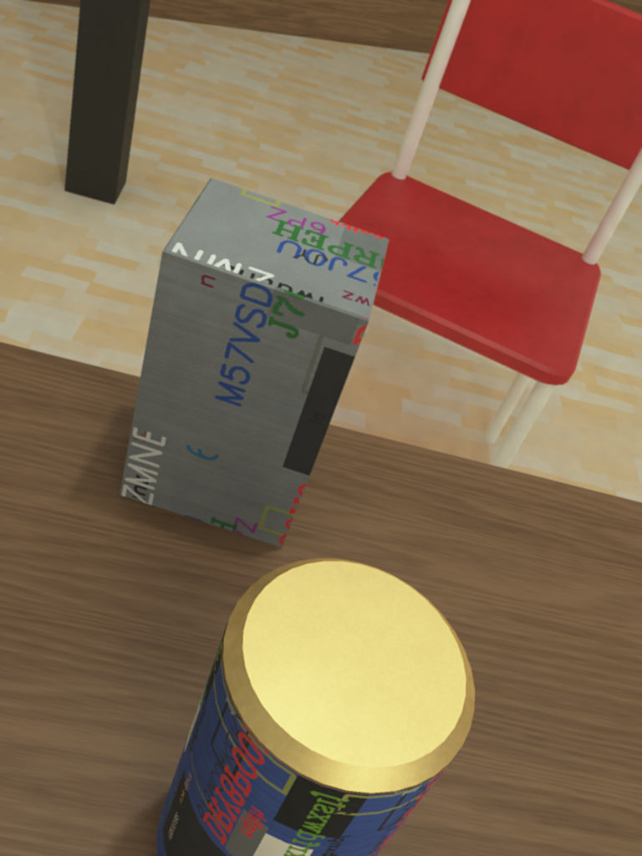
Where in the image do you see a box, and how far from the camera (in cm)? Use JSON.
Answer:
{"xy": [247, 359], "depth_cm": 33.0}

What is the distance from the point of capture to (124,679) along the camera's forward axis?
329 millimetres

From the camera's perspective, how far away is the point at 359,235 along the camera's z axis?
352mm

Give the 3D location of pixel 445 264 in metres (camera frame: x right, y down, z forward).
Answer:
(0.203, -0.266, 1.417)

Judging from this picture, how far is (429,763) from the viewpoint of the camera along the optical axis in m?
0.203

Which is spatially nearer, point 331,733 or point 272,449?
point 331,733

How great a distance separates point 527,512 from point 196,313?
0.224 m

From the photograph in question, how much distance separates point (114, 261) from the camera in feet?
6.463

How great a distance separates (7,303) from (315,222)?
5.114ft

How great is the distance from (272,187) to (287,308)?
2.205 meters

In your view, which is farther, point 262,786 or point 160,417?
point 160,417

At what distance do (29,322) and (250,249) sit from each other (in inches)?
60.32

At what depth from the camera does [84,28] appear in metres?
1.862

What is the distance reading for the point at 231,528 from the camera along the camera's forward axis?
0.392 m

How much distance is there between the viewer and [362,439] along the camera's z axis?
465mm

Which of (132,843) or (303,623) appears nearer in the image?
(303,623)

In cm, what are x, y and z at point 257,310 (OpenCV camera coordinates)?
(-2.3, -4.3, 31.5)

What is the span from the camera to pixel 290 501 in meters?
0.375
